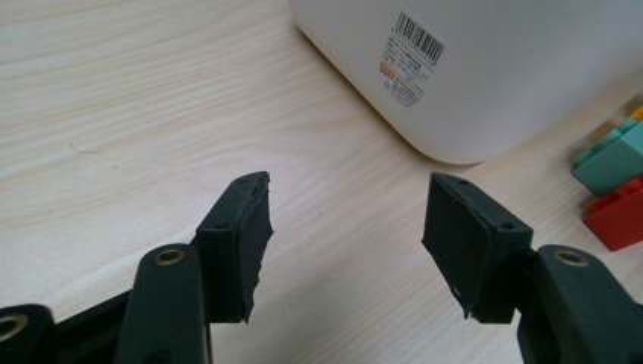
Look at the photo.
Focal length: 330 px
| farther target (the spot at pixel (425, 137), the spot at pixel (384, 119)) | the spot at pixel (384, 119) |
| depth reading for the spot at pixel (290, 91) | 190 mm |
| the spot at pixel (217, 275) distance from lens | 70 mm |
